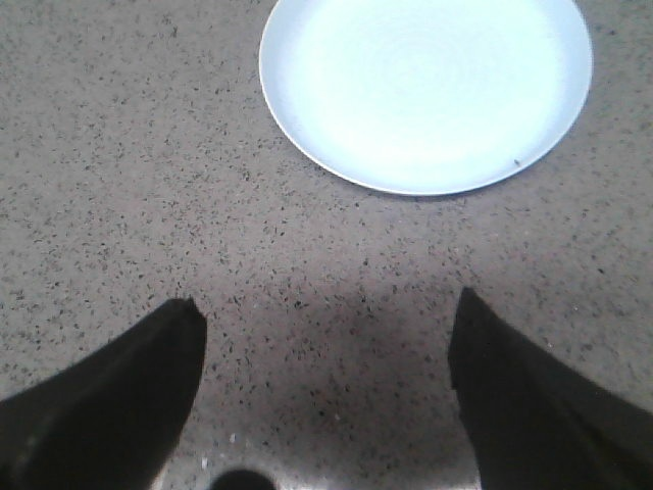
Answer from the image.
[request] What's the depth of the point at (193, 466) in this frame? Roughly is fine.
[reply] 23 centimeters, roughly.
[request] Can you tell how far the point at (311, 428) is from the camera? Roughly is fine.
[reply] Around 23 centimeters.
[request] If I'm looking through this camera, how far away is the point at (43, 66)? Roughly is fine.
[reply] 33 centimeters or so.
[request] How far away from the viewer does the point at (179, 450) sit? Roughly is fine.
[reply] Around 23 centimeters.
[request] Going by depth from the camera, is the point at (322, 450) the nearer one relative to the point at (462, 393)? Write 1 for yes and 0 for no.
[reply] 0
[request] How much distance separates the camera from the point at (606, 178)? Roughly is fine.
[reply] Approximately 27 centimeters.
